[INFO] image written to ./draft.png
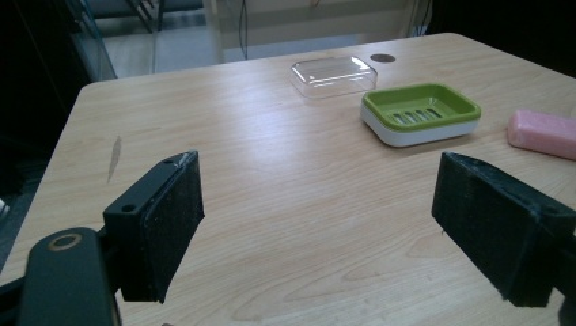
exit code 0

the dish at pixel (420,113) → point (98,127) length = 45 centimeters.
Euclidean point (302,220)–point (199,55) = 259 centimeters.
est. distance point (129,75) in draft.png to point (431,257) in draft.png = 253 centimeters.
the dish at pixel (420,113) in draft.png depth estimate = 40 centimeters.
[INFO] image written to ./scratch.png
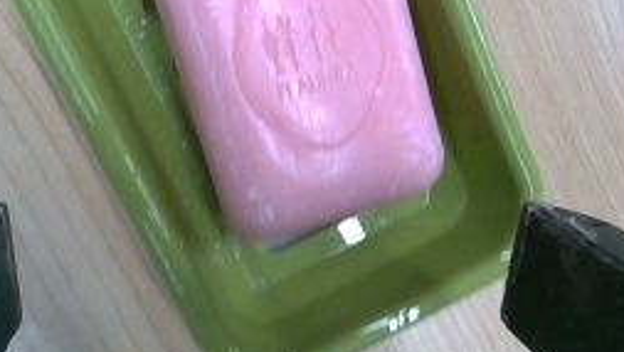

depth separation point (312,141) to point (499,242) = 2 centimeters.
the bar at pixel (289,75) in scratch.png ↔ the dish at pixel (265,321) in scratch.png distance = 6 centimeters.
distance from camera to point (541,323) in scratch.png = 9 centimeters.
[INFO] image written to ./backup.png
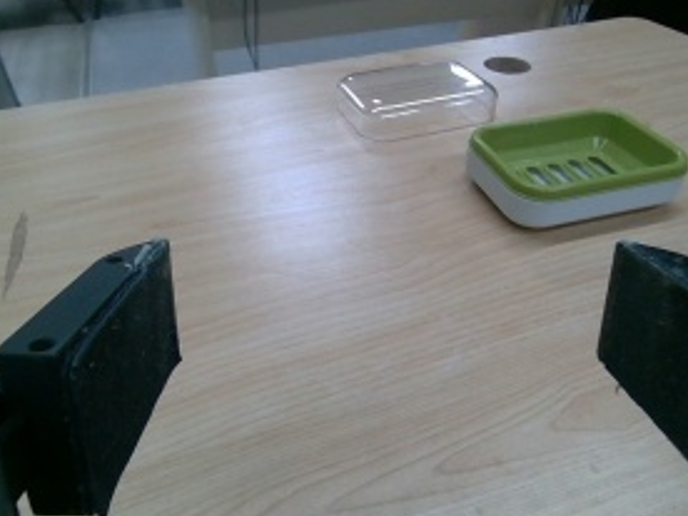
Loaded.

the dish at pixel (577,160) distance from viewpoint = 41 centimeters.
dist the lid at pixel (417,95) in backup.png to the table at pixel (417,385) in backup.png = 29 centimeters.
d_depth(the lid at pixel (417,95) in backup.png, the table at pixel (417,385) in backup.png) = 21 centimeters.
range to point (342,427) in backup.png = 25 centimeters.
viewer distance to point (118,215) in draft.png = 6 centimeters.
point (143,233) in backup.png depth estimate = 37 centimeters.
